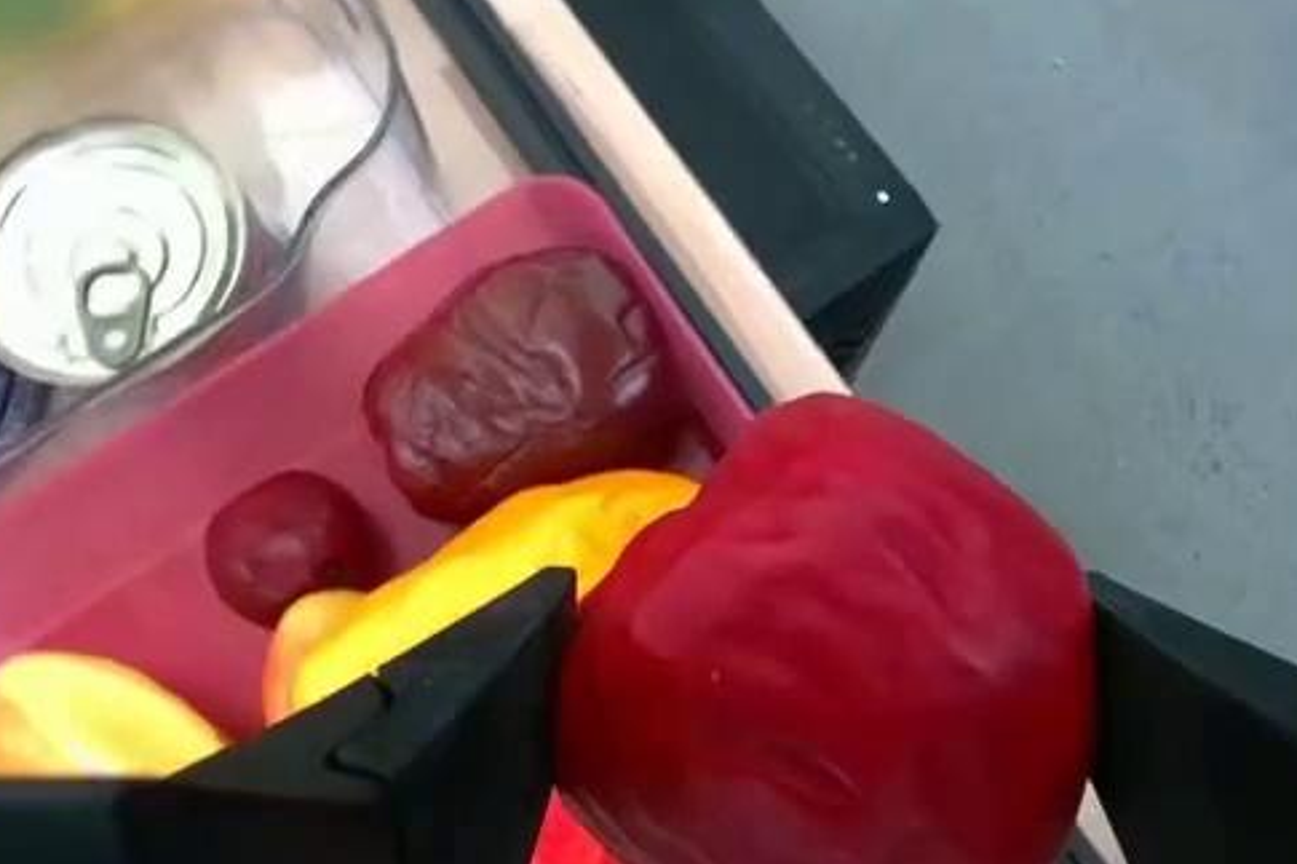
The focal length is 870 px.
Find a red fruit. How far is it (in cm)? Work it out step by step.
Location: (295, 544)
Edge pixels: (209, 576), (364, 515)
Span in the image = √((364 − 209)² + (576 − 515)²) = 167 px
True span ≈ 4.7 cm
Depth = focal length × true span ÷ span in the image = 870 × 4.7 ÷ 167 = 24.5 cm
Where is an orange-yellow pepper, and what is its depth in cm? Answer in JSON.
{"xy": [568, 522], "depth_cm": 21.3}
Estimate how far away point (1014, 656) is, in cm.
8.2
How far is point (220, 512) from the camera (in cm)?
25.6
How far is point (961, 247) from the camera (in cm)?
122.9
